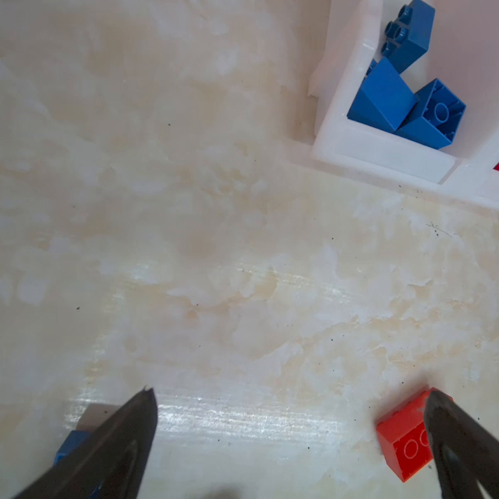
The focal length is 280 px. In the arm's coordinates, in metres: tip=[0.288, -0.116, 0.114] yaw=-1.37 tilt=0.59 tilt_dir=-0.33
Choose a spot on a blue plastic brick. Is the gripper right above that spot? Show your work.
Blue plastic brick: pixel (408, 32)
Spot straight below the gripper: (238, 328)
Offset right in the image ≈ 0.118 m
Offset up in the image ≈ 0.198 m
Image right, in the arm's axes = (cos(yaw), sin(yaw)) = (cos(-1.37), sin(-1.37)) = (0.199, -0.980)
Image up, in the arm's axes = (-sin(yaw), cos(yaw)) = (0.980, 0.199)
Move = offset right * image right + offset up * image up = 0.118 * (0.199, -0.980) + 0.198 * (0.980, 0.199) = (0.218, -0.076) m
Goal = tip + move = (0.288, -0.116) + (0.218, -0.076) = (0.506, -0.192) m
Length of the move = sqrt(0.218^2 + (-0.076)^2) = 0.231 m
Lined up (within 0.02 m)? 0.231 >= 0.02, so no
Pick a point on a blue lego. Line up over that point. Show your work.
Blue lego: pixel (430, 125)
Spot straight below the gripper: (238, 328)
Offset right in the image ≈ 0.124 m
Offset up in the image ≈ 0.130 m
Image right, in the arm's axes = (cos(yaw), sin(yaw)) = (cos(-1.37), sin(-1.37)) = (0.199, -0.980)
Image up, in the arm's axes = (-sin(yaw), cos(yaw)) = (0.980, 0.199)
Move = offset right * image right + offset up * image up = 0.124 * (0.199, -0.980) + 0.130 * (0.980, 0.199) = (0.152, -0.096) m
Goal = tip + move = (0.288, -0.116) + (0.152, -0.096) = (0.440, -0.212) m
Length of the move = sqrt(0.152^2 + (-0.096)^2) = 0.180 m
Lined up before the move (within 0.02 m)? 0.180 >= 0.02, so no
